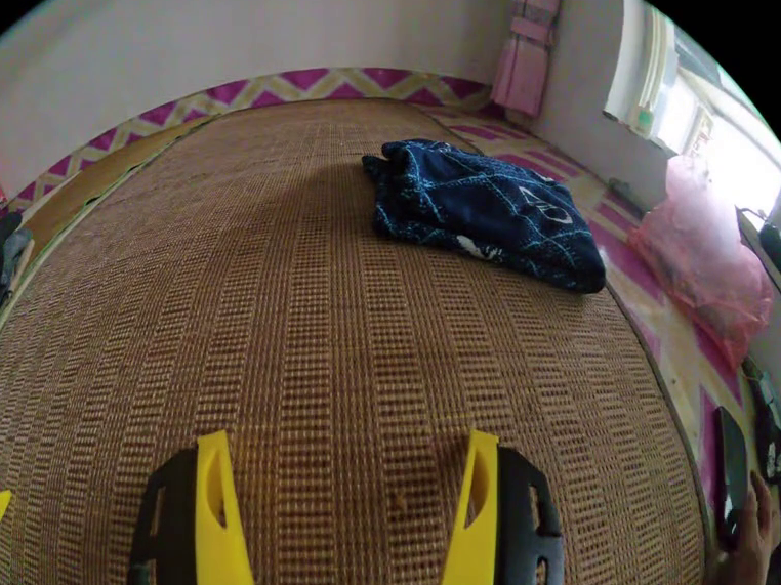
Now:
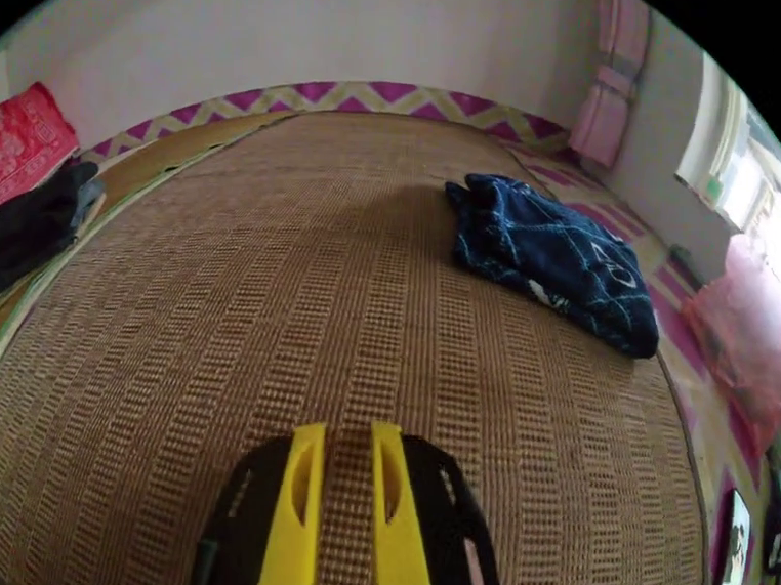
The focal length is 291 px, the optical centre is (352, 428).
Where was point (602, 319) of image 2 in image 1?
[541, 261]
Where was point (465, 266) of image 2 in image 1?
[388, 235]
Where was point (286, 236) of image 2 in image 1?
[206, 243]
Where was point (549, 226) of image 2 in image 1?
[471, 179]
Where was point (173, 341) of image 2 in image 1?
[110, 375]
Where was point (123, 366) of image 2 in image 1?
[69, 410]
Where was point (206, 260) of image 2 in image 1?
[131, 286]
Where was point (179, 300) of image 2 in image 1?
[111, 332]
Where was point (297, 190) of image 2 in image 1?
[214, 194]
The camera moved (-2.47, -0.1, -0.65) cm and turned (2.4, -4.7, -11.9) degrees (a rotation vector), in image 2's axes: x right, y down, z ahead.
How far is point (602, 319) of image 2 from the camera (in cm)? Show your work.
Match in image 1: (541, 261)
Lens distortion: too large to triangulate
Estimated depth ≈ 26.3 cm
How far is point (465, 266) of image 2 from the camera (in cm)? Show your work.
Match in image 1: (388, 235)
Lens distortion: too large to triangulate
Estimated depth ≈ 31.1 cm
